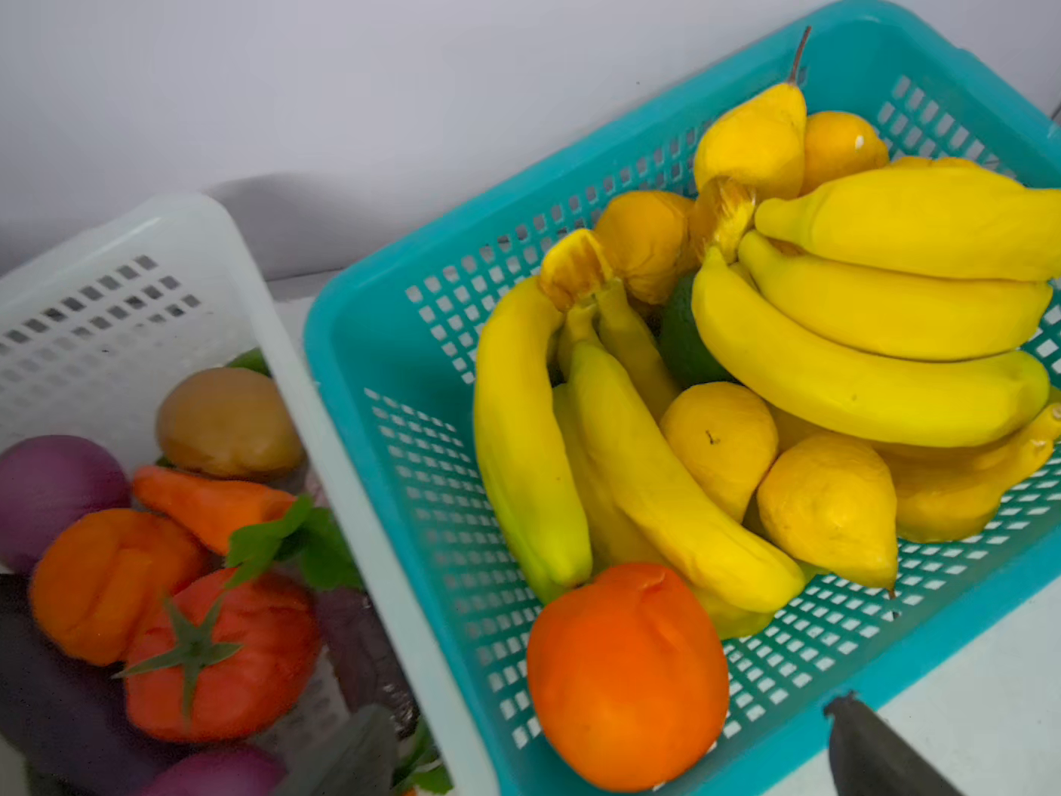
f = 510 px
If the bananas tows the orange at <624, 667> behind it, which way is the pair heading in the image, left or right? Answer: Right
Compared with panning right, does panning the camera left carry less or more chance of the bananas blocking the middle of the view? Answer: Less
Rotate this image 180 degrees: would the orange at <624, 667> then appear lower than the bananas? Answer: No
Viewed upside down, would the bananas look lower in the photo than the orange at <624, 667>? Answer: Yes
